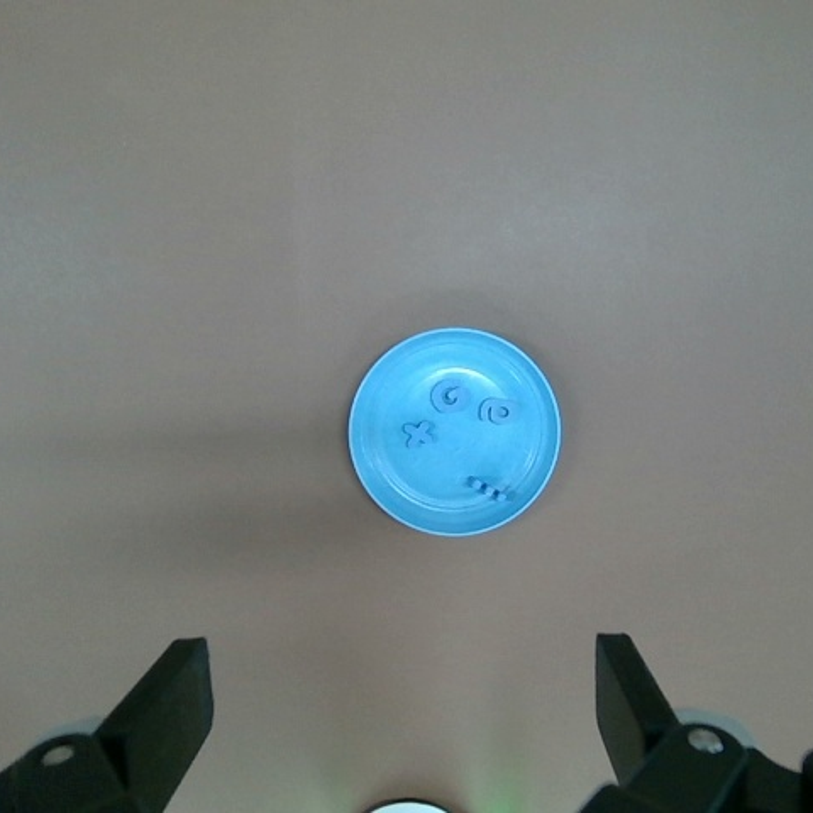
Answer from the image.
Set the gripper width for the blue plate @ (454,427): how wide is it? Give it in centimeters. 19.7
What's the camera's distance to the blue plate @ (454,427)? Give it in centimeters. 63.1
